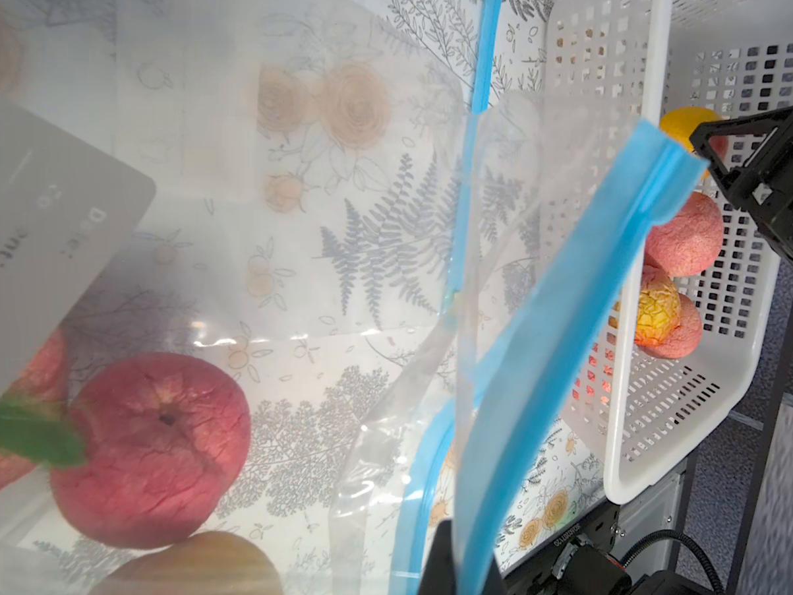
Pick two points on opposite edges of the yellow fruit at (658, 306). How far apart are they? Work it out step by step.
Real size ≈ 5.9 cm
Edge pixels: (654, 345), (663, 272)
Size in the image = √((663 − 654)² + (345 − 272)²) = 74 px
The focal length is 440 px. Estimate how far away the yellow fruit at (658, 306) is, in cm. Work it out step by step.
Distance = focal length × real size / size in the image = 440 × 5.9 / 74 = 35.1 cm
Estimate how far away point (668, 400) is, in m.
0.397
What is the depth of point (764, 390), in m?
0.594
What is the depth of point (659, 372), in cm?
42.9
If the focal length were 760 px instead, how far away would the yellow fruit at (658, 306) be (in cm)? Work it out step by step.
Distance = focal length × real size / size in the image = 760 × 5.9 / 74 = 60.6 cm
